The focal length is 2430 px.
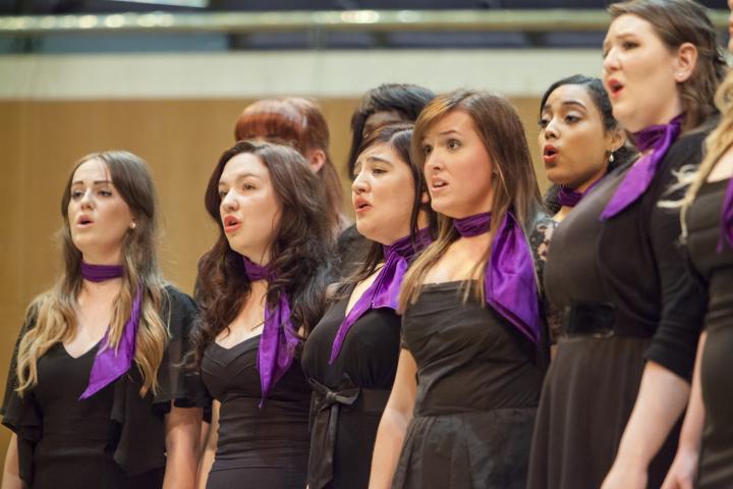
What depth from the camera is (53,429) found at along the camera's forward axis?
7.12m

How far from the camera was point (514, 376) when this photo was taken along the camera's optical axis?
498cm

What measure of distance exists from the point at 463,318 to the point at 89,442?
2.27 meters

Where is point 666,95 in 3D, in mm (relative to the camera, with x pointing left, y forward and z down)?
(-554, 4492, -276)

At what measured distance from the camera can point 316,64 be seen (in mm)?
10148

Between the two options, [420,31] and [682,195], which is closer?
[682,195]

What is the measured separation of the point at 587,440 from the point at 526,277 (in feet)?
2.39

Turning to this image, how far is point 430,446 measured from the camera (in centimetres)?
502

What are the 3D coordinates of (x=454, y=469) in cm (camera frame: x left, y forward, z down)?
(-18, 493, 45)

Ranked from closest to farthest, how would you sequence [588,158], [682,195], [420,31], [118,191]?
[682,195] < [588,158] < [118,191] < [420,31]

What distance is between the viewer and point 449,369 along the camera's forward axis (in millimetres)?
5055

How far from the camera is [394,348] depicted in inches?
231

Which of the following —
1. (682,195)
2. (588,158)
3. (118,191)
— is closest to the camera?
(682,195)

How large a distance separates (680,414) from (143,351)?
10.4ft

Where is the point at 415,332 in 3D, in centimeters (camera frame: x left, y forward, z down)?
(-11, 518, 19)

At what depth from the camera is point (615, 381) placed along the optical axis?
436 cm

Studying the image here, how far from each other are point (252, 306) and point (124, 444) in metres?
0.55

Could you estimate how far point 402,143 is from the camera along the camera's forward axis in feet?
20.4

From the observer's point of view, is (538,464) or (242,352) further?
(242,352)

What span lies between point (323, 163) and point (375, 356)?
2186 millimetres

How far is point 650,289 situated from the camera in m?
4.34

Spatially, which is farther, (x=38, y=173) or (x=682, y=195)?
(x=38, y=173)

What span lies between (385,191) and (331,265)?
84 centimetres
